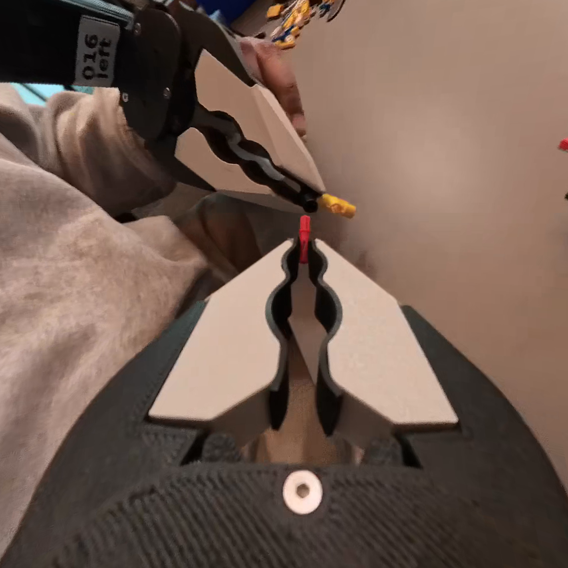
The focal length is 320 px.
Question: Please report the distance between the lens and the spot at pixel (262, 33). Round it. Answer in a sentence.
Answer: The spot at pixel (262, 33) has a depth from the camera of 39 cm.

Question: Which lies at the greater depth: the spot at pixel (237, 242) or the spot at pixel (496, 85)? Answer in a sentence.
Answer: Between the spot at pixel (496, 85) and the spot at pixel (237, 242), the one that lies farther from the camera is the spot at pixel (237, 242).

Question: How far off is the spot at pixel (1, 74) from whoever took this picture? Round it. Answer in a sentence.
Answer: From the viewpoint of this photo, the spot at pixel (1, 74) is 15 cm away.

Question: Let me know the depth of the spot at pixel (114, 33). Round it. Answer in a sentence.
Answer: The scene depth at the spot at pixel (114, 33) is 19 cm.

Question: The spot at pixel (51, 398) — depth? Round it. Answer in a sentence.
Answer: Relative to the camera, the spot at pixel (51, 398) sits at a depth of 18 cm.

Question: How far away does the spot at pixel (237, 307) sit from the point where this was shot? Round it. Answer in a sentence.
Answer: The distance from the camera to the spot at pixel (237, 307) is 9 cm.

